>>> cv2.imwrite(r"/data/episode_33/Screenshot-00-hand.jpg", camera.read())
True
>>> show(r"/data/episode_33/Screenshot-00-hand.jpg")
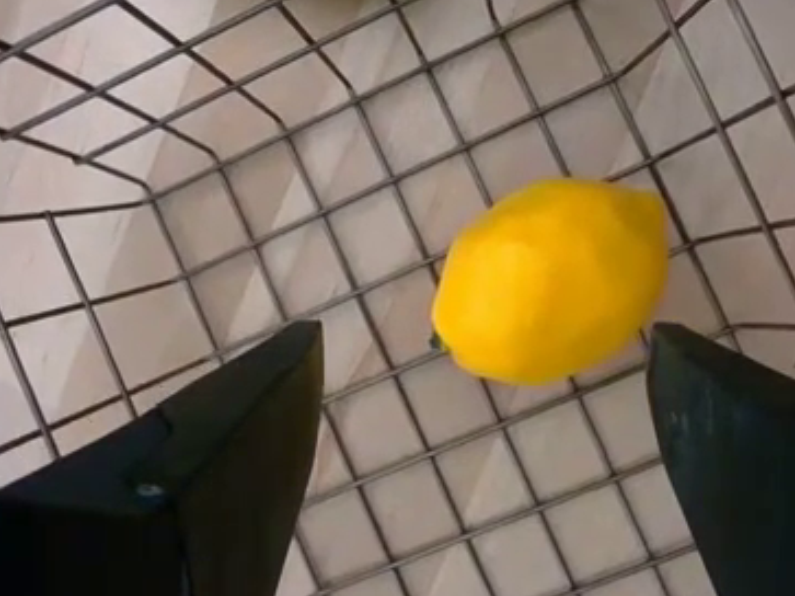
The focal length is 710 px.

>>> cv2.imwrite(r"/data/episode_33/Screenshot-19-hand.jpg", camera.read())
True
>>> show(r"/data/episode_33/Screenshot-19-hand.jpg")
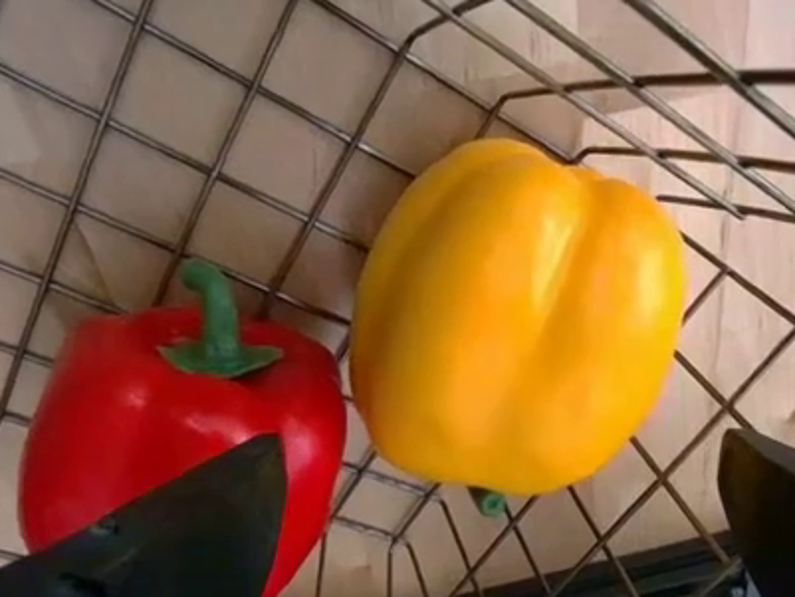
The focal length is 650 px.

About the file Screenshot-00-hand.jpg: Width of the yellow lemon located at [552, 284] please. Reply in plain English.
roughly 2.4 in
